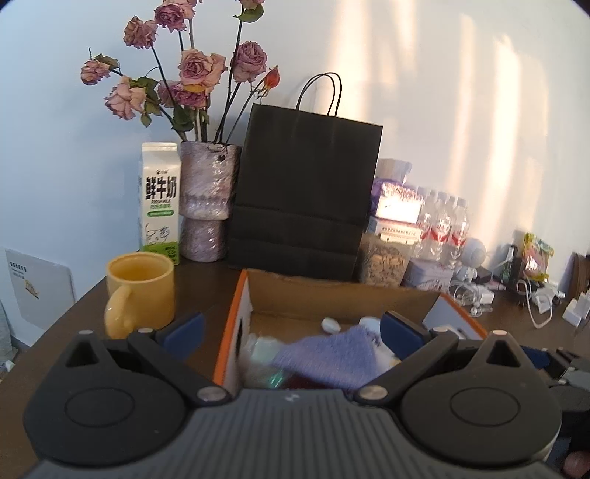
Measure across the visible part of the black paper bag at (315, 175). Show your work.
Physical size ≈ 25.2 cm
Edges: (240, 163), (371, 184)
Apparent size = √((371 − 240)² + (184 − 163)²) = 133 px
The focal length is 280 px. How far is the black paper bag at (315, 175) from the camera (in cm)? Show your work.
Depth = focal length × physical size ÷ apparent size = 280 × 25.2 ÷ 133 = 53.1 cm
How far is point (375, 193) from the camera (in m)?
0.50
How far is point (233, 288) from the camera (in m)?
0.48
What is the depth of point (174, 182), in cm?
45.9
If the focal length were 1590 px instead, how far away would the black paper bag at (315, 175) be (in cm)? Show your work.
Depth = focal length × physical size ÷ apparent size = 1590 × 25.2 ÷ 133 = 301.3 cm
